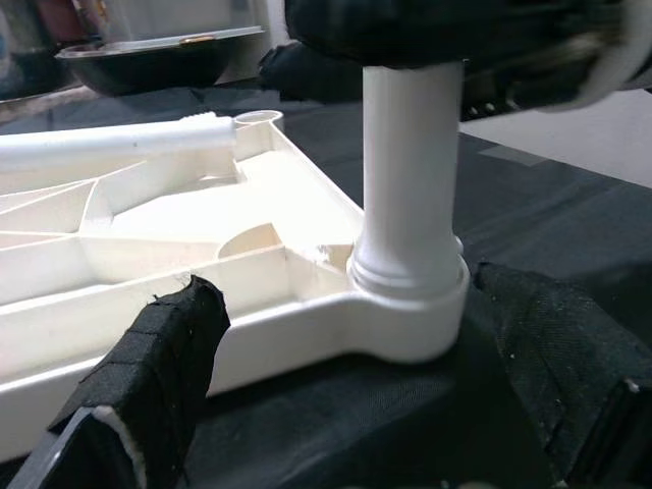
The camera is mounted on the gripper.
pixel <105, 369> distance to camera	6.5 cm
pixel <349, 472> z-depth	15.4 cm
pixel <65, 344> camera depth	17.7 cm
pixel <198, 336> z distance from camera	8.5 cm
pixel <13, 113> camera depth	74.5 cm
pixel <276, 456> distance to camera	15.7 cm
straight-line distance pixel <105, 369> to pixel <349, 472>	11.9 cm
